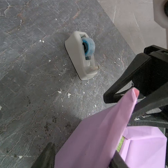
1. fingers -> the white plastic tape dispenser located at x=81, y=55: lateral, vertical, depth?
It's 0.9 cm to the right, 2.1 cm up and 22.5 cm forward.
